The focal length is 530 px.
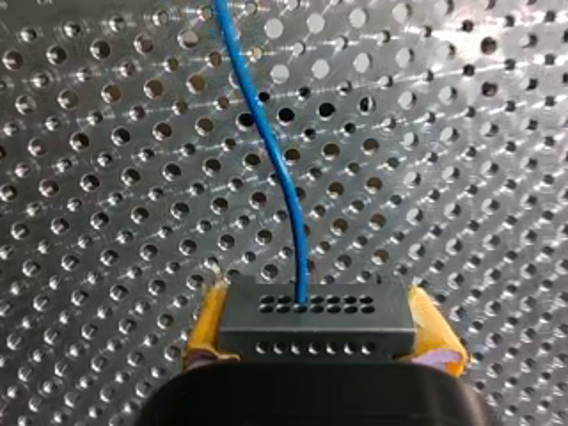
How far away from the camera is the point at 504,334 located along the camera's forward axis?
0.299 meters

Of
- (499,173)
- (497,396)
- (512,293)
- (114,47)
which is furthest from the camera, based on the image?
(497,396)

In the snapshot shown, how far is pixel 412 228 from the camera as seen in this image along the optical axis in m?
0.280

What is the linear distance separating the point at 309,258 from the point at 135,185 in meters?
0.096

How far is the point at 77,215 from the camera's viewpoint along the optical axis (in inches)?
10.78

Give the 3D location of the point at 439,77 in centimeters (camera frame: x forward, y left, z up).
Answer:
(25.8, -7.5, 6.6)

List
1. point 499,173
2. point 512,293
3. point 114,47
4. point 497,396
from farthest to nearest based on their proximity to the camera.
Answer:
1. point 497,396
2. point 512,293
3. point 499,173
4. point 114,47

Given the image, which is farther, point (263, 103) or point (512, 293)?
point (512, 293)

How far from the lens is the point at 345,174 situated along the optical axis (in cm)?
27.1

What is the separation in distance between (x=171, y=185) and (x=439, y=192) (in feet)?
0.450

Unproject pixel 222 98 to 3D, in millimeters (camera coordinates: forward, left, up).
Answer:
(263, 30, 55)

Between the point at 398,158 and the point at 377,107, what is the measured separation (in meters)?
0.028

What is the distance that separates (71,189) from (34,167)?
1.9 centimetres

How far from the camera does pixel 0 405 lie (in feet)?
1.007

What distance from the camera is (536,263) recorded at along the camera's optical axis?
28.7 cm

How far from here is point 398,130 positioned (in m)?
0.265

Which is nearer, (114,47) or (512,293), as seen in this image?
(114,47)

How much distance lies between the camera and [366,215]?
27.7 cm

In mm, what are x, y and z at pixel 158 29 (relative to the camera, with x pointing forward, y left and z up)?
(250, 57, 84)

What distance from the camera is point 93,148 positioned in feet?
0.868

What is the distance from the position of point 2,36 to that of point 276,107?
126 mm

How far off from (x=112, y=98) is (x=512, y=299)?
0.235 m
